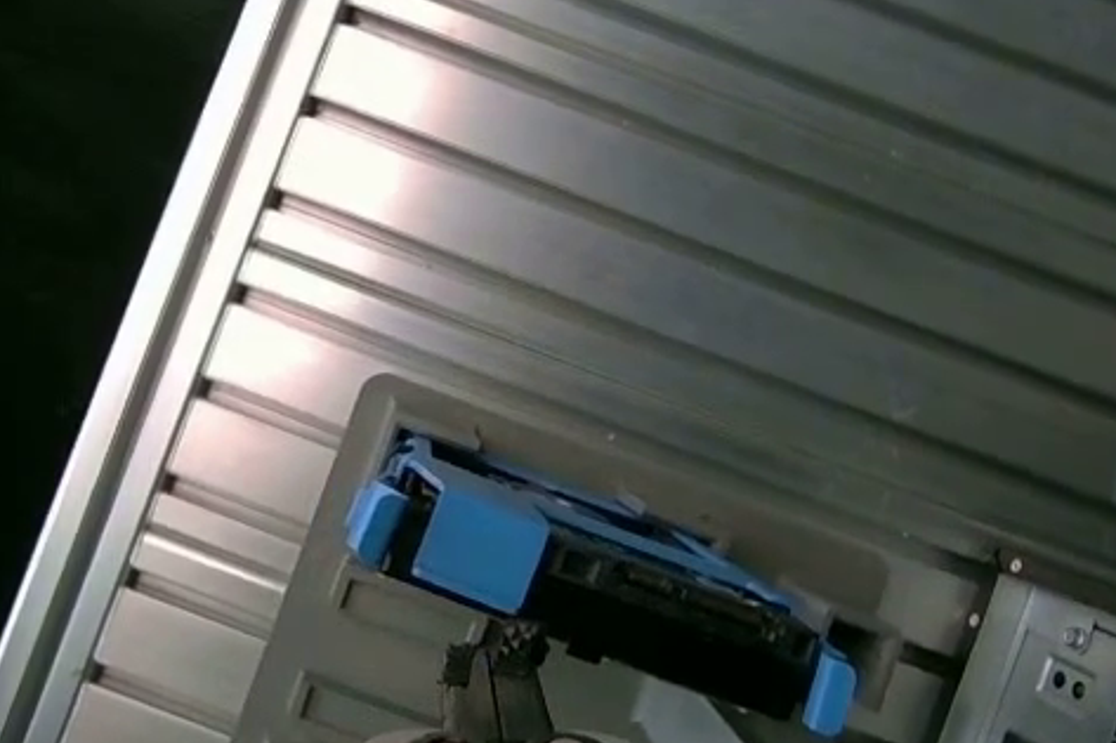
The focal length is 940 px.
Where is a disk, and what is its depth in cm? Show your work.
Pixel: (621, 579)
Edges: (362, 489), (854, 680)
Size in the image = sqrt((854 - 362)^2 + (680 - 489)^2) = 528 px
Real size ≈ 11.5 cm
Distance = focal length * real size / size in the image = 940 * 11.5 / 528 = 20.5 cm
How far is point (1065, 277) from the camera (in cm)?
36.5
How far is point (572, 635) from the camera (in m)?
0.209
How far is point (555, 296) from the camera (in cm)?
36.5
